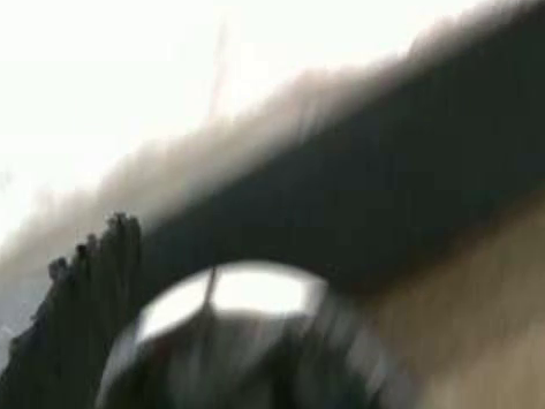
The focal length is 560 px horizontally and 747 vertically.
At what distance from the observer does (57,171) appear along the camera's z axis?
1.410 feet

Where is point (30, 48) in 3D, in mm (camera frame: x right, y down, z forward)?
(-164, -79, 405)

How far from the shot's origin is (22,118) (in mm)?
418

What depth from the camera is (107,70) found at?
41.0 cm

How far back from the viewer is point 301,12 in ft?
1.307

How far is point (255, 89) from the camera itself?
418 millimetres

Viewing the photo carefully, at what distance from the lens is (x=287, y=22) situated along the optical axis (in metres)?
0.401

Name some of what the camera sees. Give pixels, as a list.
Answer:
- bin (278, 398)

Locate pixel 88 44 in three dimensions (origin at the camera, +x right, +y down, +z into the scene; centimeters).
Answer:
(-12.6, -8.2, 40.5)

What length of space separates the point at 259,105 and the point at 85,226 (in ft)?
0.496

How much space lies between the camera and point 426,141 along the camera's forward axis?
0.485 metres

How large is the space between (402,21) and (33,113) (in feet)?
0.875

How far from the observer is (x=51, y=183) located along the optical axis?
0.433 metres
